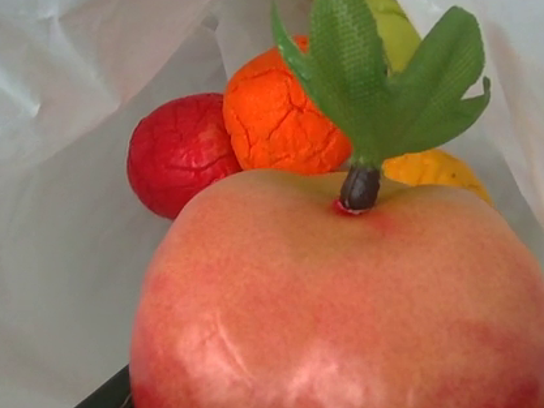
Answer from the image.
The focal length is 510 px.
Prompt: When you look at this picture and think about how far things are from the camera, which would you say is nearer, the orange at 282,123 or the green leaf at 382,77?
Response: The green leaf

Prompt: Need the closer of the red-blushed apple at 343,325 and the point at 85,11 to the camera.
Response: The red-blushed apple at 343,325

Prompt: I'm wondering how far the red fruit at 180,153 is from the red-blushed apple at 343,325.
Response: 172 mm

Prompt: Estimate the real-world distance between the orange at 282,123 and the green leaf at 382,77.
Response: 132 mm

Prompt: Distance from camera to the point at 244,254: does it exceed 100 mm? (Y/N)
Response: N

